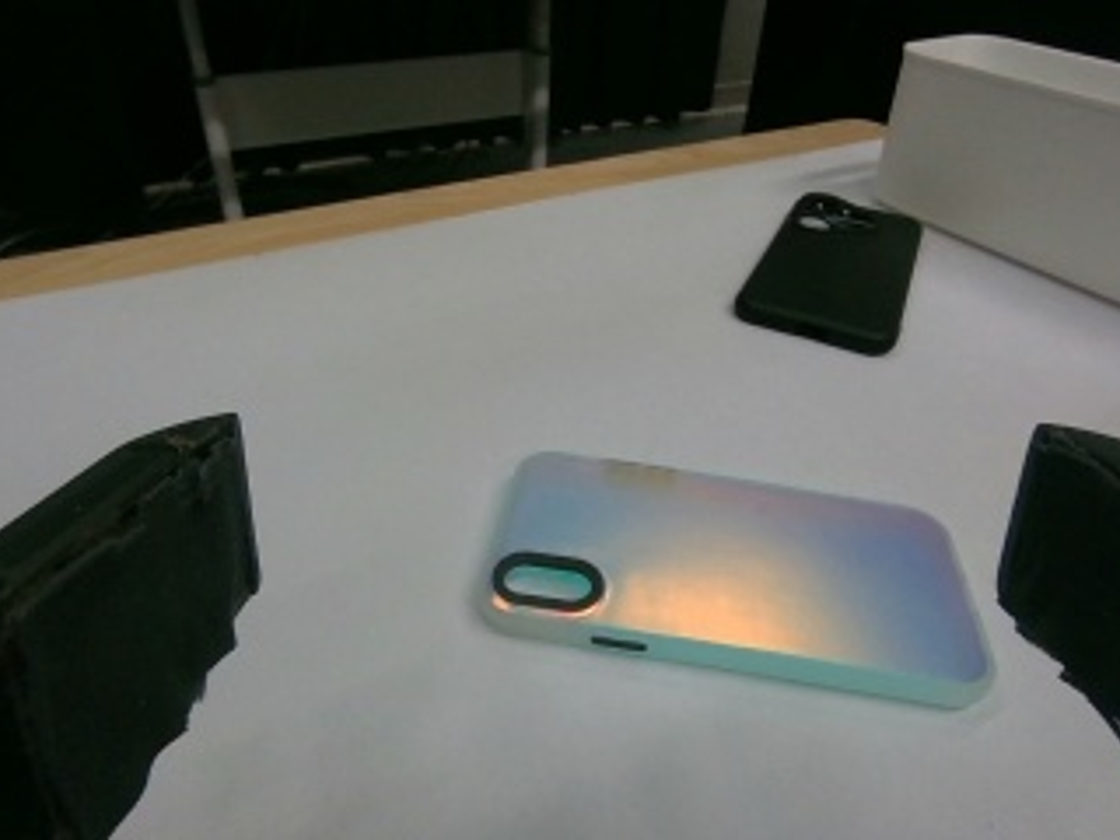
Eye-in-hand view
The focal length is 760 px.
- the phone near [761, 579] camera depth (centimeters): 23
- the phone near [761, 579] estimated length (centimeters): 14
